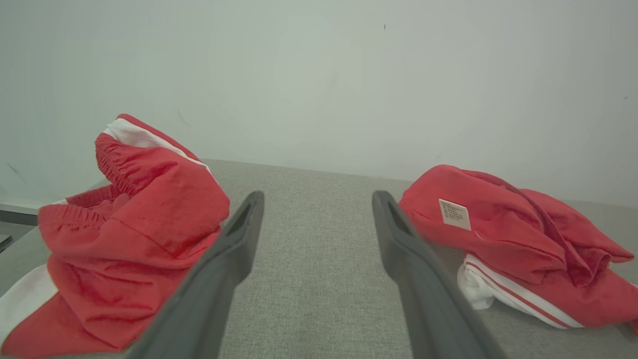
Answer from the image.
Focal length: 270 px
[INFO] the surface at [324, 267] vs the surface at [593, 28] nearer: the surface at [324, 267]
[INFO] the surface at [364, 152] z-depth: 62.9 centimeters
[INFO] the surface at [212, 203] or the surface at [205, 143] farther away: the surface at [205, 143]
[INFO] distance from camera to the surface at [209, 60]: 55.1 centimeters
